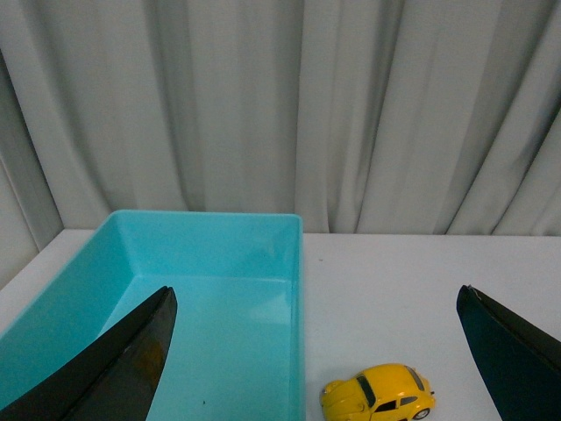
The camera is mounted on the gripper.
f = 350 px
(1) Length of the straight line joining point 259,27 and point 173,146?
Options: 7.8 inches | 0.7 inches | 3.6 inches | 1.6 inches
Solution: 7.8 inches
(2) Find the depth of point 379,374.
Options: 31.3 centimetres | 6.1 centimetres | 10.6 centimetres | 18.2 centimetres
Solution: 31.3 centimetres
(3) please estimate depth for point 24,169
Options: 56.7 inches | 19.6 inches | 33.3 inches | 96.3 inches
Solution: 19.6 inches
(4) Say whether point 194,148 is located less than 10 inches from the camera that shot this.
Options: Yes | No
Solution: No
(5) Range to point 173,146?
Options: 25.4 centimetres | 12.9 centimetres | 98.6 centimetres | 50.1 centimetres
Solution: 50.1 centimetres
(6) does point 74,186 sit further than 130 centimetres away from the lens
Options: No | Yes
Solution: No
